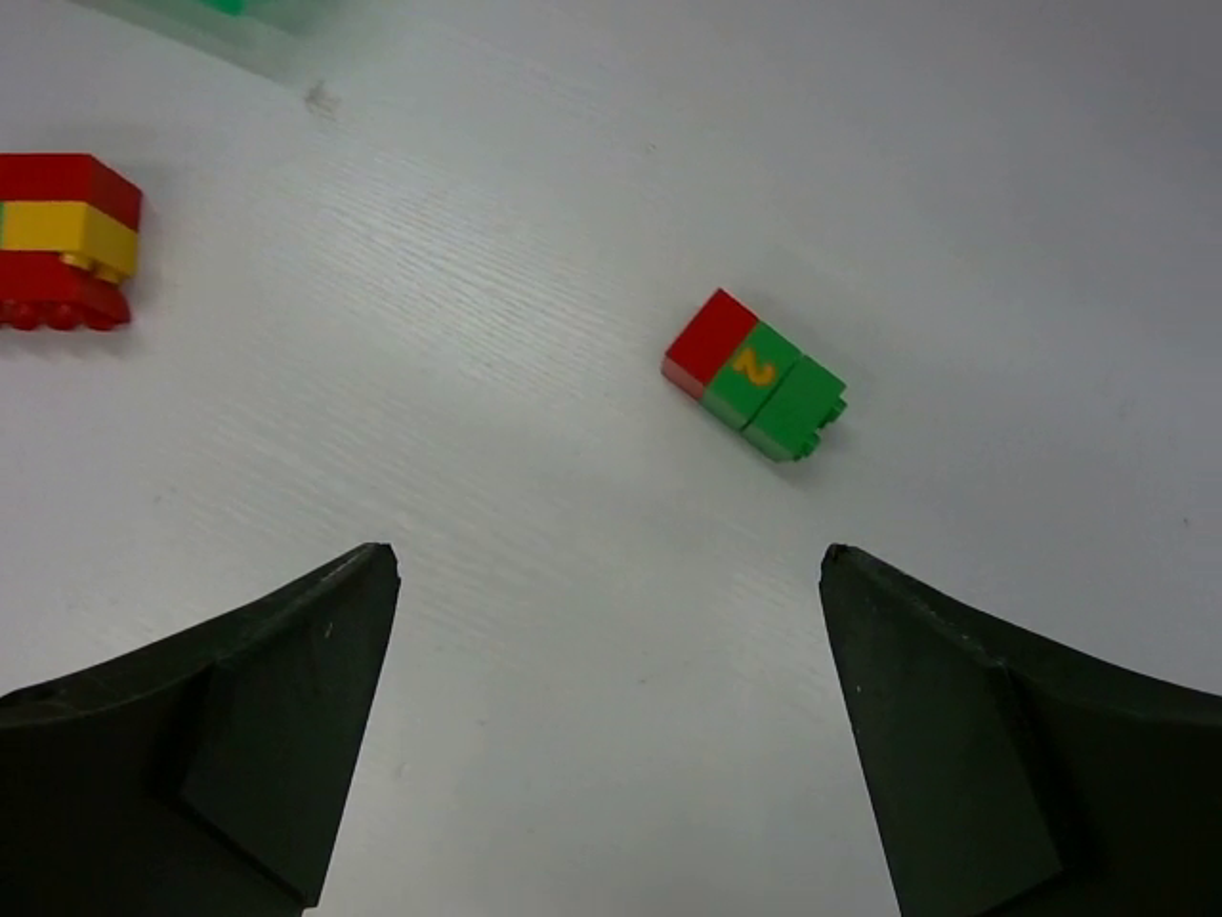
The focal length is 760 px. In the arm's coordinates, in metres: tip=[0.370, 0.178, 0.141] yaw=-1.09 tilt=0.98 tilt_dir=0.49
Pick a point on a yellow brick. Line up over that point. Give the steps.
Yellow brick: at (65, 228)
Spot straight below the gripper: (616, 556)
Error right in the image ≈ -0.204 m
Error up in the image ≈ 0.121 m
Image right, in the arm's axes = (cos(yaw), sin(yaw)) = (cos(-1.09), sin(-1.09)) = (0.462, -0.887)
Image up, in the arm's axes = (-sin(yaw), cos(yaw)) = (0.887, 0.462)
Move = error right × image right + error up × image up = -0.204 × (0.462, -0.887) + 0.121 × (0.887, 0.462) = (0.013, 0.237) m
New position = tip + move = (0.370, 0.178) + (0.013, 0.237) = (0.383, 0.415) m
Length of the move = √(0.013² + 0.237²) = 0.237 m
Lined up already (within 0.02 m)? 0.237 ≥ 0.02, so no
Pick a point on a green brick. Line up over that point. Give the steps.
Green brick: at (808, 402)
Spot straight below the gripper: (616, 556)
Error right in the image ≈ 0.068 m
Error up in the image ≈ 0.053 m
Image right, in the arm's axes = (cos(yaw), sin(yaw)) = (cos(-1.09), sin(-1.09)) = (0.462, -0.887)
Image up, in the arm's axes = (-sin(yaw), cos(yaw)) = (0.887, 0.462)
Move = error right × image right + error up × image up = 0.068 × (0.462, -0.887) + 0.053 × (0.887, 0.462) = (0.078, -0.036) m
New position = tip + move = (0.370, 0.178) + (0.078, -0.036) = (0.448, 0.142) m
Length of the move = √(0.078² + (-0.036)²) = 0.086 m
Lined up already (within 0.02 m)? 0.086 ≥ 0.02, so no
